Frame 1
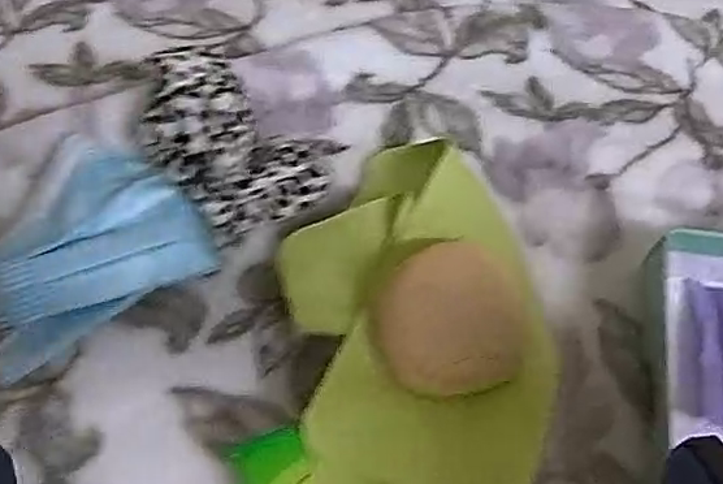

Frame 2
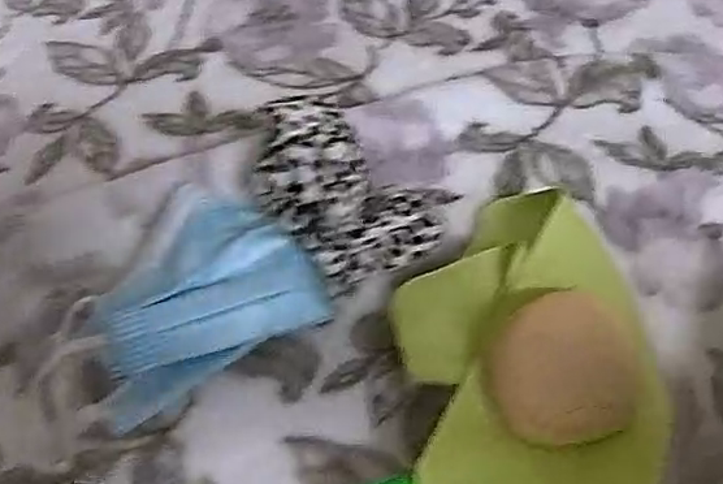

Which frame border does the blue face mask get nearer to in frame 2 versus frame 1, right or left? right
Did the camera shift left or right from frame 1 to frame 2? left
